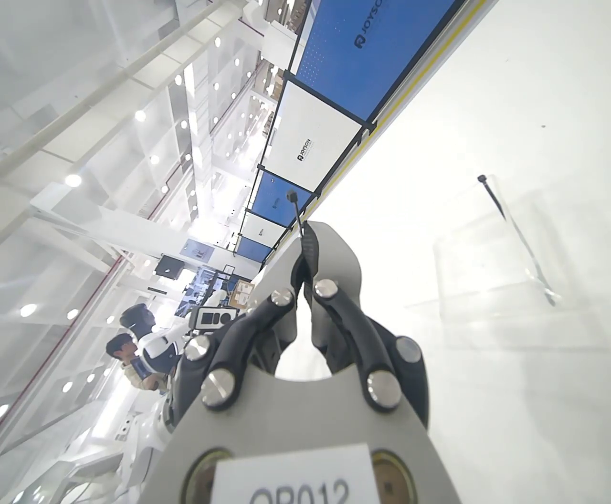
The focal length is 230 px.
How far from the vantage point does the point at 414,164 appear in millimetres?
346

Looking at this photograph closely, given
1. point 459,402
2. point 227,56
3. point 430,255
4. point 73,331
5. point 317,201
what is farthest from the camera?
point 227,56

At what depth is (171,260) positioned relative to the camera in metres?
4.900

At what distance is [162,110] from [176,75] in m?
1.040

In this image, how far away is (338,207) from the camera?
1.982 feet

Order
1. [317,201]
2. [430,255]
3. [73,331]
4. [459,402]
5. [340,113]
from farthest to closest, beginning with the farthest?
[73,331], [317,201], [340,113], [430,255], [459,402]

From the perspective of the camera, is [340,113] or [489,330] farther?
[340,113]

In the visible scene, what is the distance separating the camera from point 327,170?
2.953m

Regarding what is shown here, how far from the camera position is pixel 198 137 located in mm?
7006

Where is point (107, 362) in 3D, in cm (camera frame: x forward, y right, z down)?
(668.5, -642.8, 384.9)

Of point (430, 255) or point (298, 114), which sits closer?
point (430, 255)

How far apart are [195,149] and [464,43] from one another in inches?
330.34

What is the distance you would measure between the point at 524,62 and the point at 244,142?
27.596 ft

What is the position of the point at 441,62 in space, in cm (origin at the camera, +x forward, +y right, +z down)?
(152.1, 93.2, -126.7)

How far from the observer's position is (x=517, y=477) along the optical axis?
120 mm

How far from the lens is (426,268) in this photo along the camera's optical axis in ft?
0.794

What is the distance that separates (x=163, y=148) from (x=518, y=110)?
8457 millimetres

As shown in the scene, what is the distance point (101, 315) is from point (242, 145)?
7.119 m

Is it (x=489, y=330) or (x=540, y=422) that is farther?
(x=489, y=330)

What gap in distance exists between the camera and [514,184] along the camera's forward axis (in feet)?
0.620

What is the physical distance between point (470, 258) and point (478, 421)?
4.92 inches

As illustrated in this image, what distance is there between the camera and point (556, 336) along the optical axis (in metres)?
0.129

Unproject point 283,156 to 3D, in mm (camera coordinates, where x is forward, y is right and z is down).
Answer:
(2884, -340, -1143)
